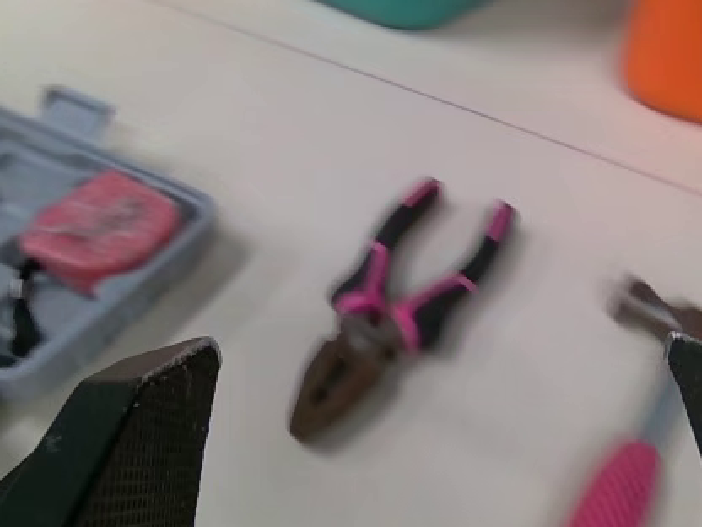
Q: Compare the depth of the pliers near (397, 309) and the spot at (161, 465). Which is farther? Tell me briefly.
A: The pliers near (397, 309) is further.
Q: Compare the depth of the spot at (154, 176) and the spot at (367, 358). Which is farther? Tell me briefly.
A: The spot at (154, 176) is further.
Q: Compare the depth of the spot at (194, 198) and the spot at (169, 372). Which is farther? Tell me briefly.
A: The spot at (194, 198) is further.
